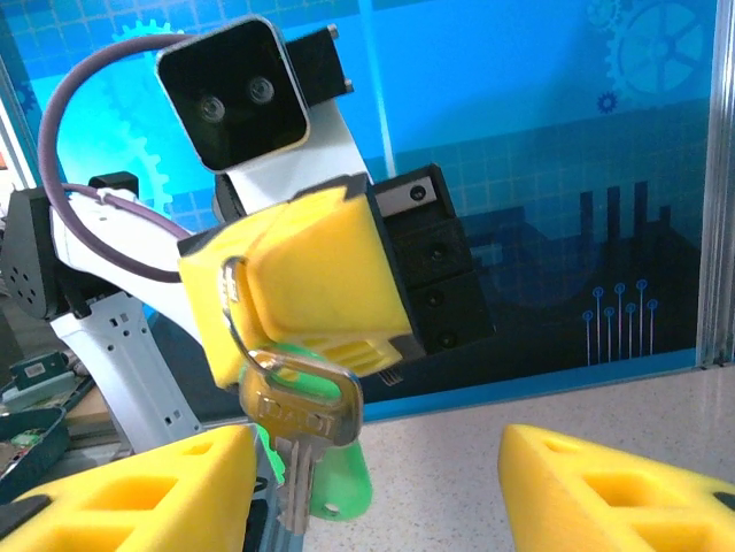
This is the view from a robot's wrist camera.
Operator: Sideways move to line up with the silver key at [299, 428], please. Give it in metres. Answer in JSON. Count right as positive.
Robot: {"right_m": -0.015}
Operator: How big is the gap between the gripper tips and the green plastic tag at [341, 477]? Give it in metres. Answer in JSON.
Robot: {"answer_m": 0.009}
